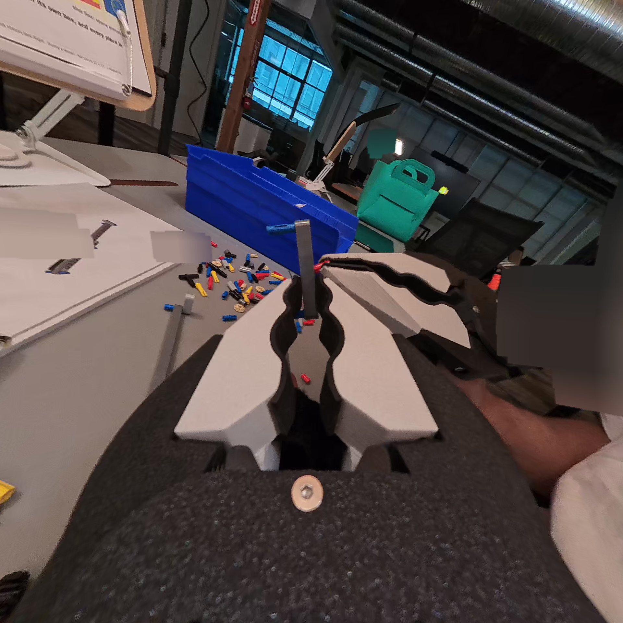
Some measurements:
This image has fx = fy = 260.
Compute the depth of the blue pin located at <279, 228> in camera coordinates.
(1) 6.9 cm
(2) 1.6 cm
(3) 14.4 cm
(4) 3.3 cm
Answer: (3) 14.4 cm
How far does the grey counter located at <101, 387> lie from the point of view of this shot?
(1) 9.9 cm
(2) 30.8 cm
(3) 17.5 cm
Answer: (3) 17.5 cm
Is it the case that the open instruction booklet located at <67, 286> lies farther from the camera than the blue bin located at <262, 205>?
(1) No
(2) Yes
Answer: (1) No
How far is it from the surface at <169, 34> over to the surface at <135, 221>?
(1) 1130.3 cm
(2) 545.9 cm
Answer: (2) 545.9 cm
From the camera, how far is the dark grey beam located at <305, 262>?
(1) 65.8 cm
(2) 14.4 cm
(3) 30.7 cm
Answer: (2) 14.4 cm
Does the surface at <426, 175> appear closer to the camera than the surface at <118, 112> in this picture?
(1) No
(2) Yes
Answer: (2) Yes
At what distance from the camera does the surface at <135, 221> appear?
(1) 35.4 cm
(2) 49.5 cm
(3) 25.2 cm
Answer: (1) 35.4 cm
